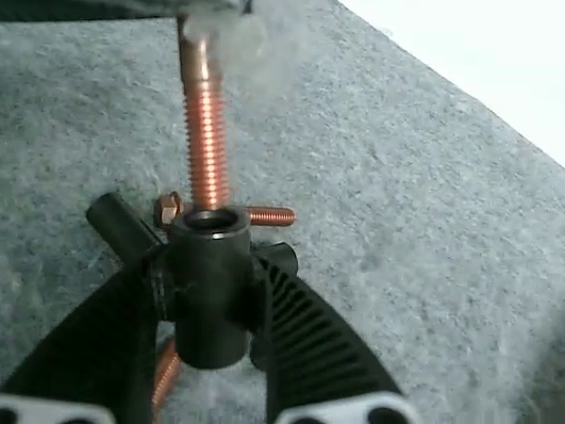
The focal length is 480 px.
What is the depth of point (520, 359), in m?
0.251
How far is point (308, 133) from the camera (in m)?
0.312
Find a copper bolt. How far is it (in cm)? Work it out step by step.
Location: (199, 67)
Edges: (198, 38), (213, 208)
Apparent size = sqrt((213 - 198)^2 + (208 - 38)^2) = 171 px
True size: about 4.0 cm
Depth = focal length * true size / apparent size = 480 * 4.0 / 171 = 11.2 cm
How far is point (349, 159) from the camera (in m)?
0.310
